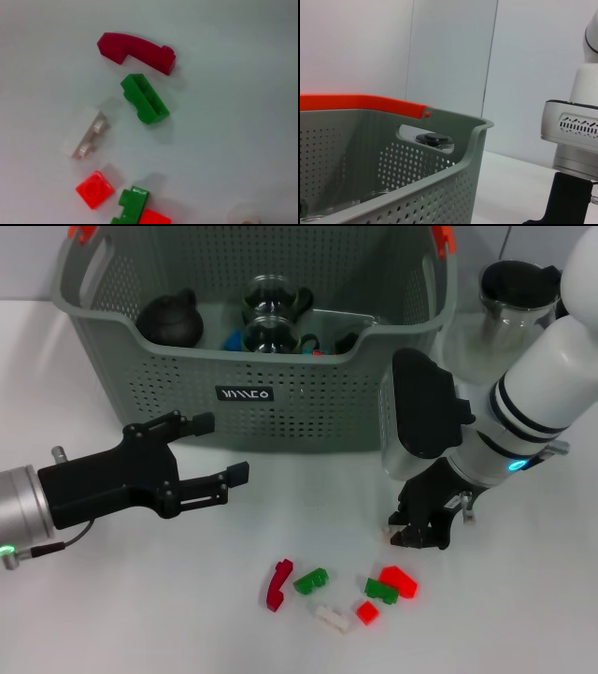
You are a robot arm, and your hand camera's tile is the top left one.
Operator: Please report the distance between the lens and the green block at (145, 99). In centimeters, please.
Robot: 19.2 cm
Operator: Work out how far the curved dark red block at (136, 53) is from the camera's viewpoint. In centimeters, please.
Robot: 20.7 cm
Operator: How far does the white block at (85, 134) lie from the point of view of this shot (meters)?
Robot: 0.186 m
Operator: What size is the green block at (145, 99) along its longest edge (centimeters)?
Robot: 3.4 cm
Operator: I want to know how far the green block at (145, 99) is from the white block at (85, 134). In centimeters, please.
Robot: 4.0 cm
